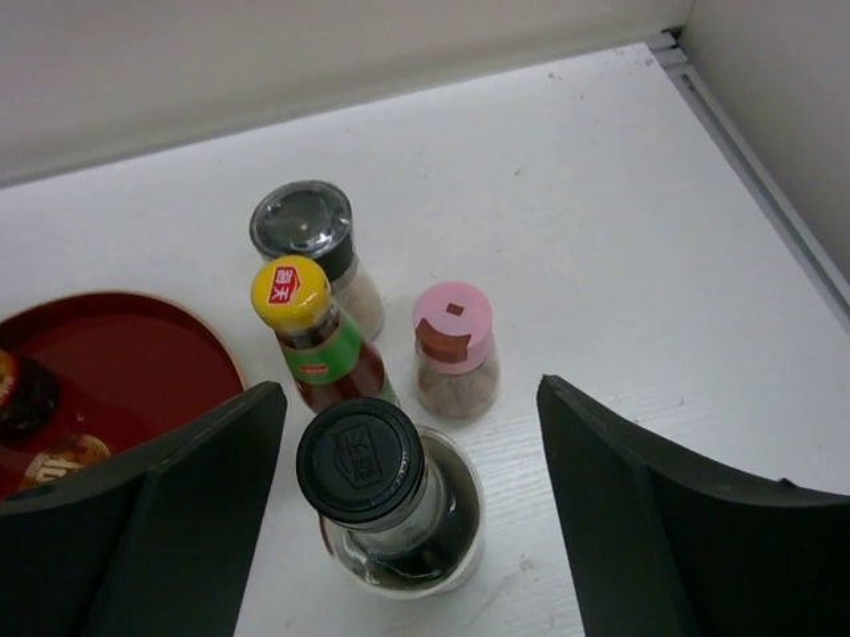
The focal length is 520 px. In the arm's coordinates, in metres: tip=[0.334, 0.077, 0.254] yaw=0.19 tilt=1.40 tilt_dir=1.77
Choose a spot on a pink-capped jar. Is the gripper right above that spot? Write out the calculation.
Pink-capped jar: at (454, 348)
Where the gripper would land: (435, 459)
Gap right in the image ≈ 0.008 m
Gap up in the image ≈ 0.077 m
Image right, in the arm's axes = (cos(yaw), sin(yaw)) = (cos(0.19), sin(0.19)) = (0.982, 0.189)
Image up, in the arm's axes = (-sin(yaw), cos(yaw)) = (-0.189, 0.982)
Move = gap right × image right + gap up × image up = 0.008 × (0.982, 0.189) + 0.077 × (-0.189, 0.982) = (-0.007, 0.077) m
Goal = tip + move = (0.334, 0.077) + (-0.007, 0.077) = (0.327, 0.154) m
Length of the move = √((-0.007)² + 0.077²) = 0.077 m
Lined up (within 0.02 m)? 0.077 ≥ 0.02, so no
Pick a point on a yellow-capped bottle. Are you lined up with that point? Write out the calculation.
Yellow-capped bottle: at (312, 339)
Where the gripper would land: (435, 459)
Gap right in the image ≈ -0.052 m
Gap up in the image ≈ 0.053 m
Image right, in the arm's axes = (cos(yaw), sin(yaw)) = (cos(0.19), sin(0.19)) = (0.982, 0.189)
Image up, in the arm's axes = (-sin(yaw), cos(yaw)) = (-0.189, 0.982)
Move = gap right × image right + gap up × image up = -0.052 × (0.982, 0.189) + 0.053 × (-0.189, 0.982) = (-0.061, 0.042) m
Goal = tip + move = (0.334, 0.077) + (-0.061, 0.042) = (0.273, 0.119) m
Length of the move = √((-0.061)² + 0.042²) = 0.074 m
Lined up (within 0.02 m)? 0.074 ≥ 0.02, so no
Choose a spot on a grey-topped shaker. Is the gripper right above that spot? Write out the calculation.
Grey-topped shaker: at (312, 239)
Where the gripper would land: (435, 459)
Gap right in the image ≈ -0.070 m
Gap up in the image ≈ 0.138 m
Image right, in the arm's axes = (cos(yaw), sin(yaw)) = (cos(0.19), sin(0.19)) = (0.982, 0.189)
Image up, in the arm's axes = (-sin(yaw), cos(yaw)) = (-0.189, 0.982)
Move = gap right × image right + gap up × image up = -0.070 × (0.982, 0.189) + 0.138 × (-0.189, 0.982) = (-0.095, 0.122) m
Goal = tip + move = (0.334, 0.077) + (-0.095, 0.122) = (0.239, 0.199) m
Length of the move = √((-0.095)² + 0.122²) = 0.155 m
Lined up (within 0.02 m)? 0.155 ≥ 0.02, so no
